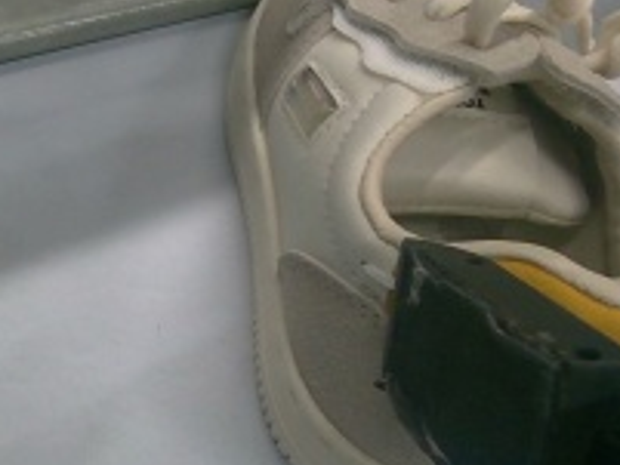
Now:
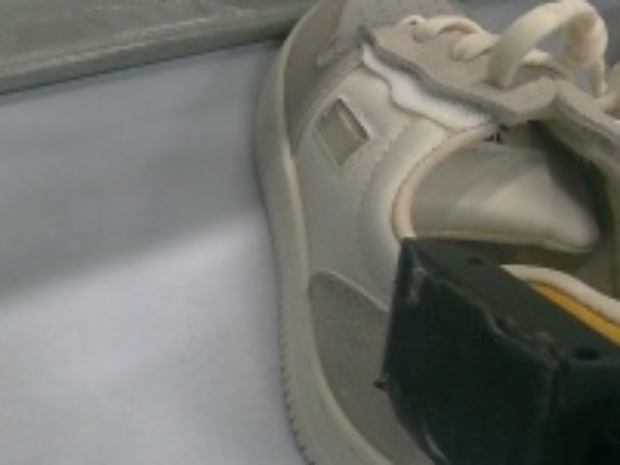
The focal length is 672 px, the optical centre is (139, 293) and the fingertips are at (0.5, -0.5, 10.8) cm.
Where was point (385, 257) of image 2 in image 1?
[354, 235]
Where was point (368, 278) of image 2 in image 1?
[337, 258]
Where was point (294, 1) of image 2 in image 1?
out of view
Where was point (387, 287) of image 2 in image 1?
[359, 271]
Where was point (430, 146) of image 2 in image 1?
[402, 112]
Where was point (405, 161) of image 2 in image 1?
[375, 130]
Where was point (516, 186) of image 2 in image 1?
[498, 155]
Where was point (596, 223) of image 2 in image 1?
[585, 192]
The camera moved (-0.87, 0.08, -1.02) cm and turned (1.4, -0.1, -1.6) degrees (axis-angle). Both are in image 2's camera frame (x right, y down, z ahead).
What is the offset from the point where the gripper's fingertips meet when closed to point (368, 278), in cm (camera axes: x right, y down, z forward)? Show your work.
Same point in image 1: (337, 258)
Lens distortion: small
Corrected for the turn = (337, 258) rotated by (-1.4, 0.1, 1.6) degrees = (339, 280)
Disparity in x = 339 - 368 = -29 px
Pixels from centre = 339 - 139 = 200 px
Depth = (focal length * move right - pixels from centre * move ahead) / disparity = (672 * (-0.87) - 200 * (-1.02)) / (-29) = (-584.64 - (-204)) / (-29) = -380.64 / (-29) = 13.1 cm
Right of the camera = (x - centre x) * depth / focal length = (368 - 139) * 13.1 / 672 = 4.5 cm
Down from the camera = (y - centre y) * depth / focal length = (278 - 293) * 13.1 / 672 = -0.3 cm
From the fingertips = (right, down, depth) - fingertips = (4.5, -0.3, 13.1) - (0.5, -0.5, 10.8) = (4.0, 0.2, 2.3) cm
Between the fingers? no
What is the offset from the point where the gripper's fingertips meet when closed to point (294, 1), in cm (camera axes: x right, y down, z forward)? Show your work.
Same point in image 1: out of view, so can't triangulate
Depth ~ 24.9 cm
Right of the camera = (x - centre x) * depth / focal length = (294 - 139) * 24.9 / 672 = 5.7 cm
Down from the camera = (y - centre y) * depth / focal length = (1 - 293) * 24.9 / 672 = -10.8 cm
From the fingertips = (right, down, depth) - fingertips = (5.7, -10.8, 24.9) - (0.5, -0.5, 10.8) = (5.2, -10.3, 14.1) cm
Between the fingers? no
